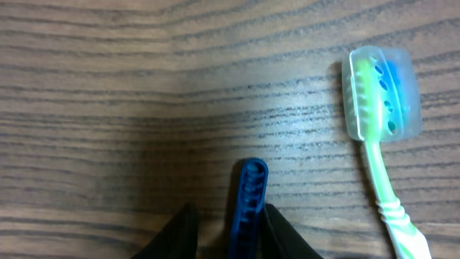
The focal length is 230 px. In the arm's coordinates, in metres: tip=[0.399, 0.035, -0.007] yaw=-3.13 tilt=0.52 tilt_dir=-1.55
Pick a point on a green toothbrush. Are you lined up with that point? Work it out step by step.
Green toothbrush: pixel (381, 86)
Going straight down, the gripper lands at: (228, 213)
Gap right in the image ≈ 0.054 m
Gap up in the image ≈ 0.049 m
Image right, in the arm's axes = (cos(yaw), sin(yaw)) = (cos(-3.13), sin(-3.13)) = (-1.000, -0.012)
Image up, in the arm's axes = (-sin(yaw), cos(yaw)) = (0.012, -1.000)
Move = gap right · image right + gap up · image up = 0.054 · (-1.000, -0.012) + 0.049 · (0.012, -1.000) = (-0.053, -0.050) m
Goal = tip + move = (0.399, 0.035) + (-0.053, -0.050) = (0.346, -0.015) m
Length of the move = √((-0.053)² + (-0.050)²) = 0.073 m
Lined up (within 0.02 m)? 0.073 ≥ 0.02, so no
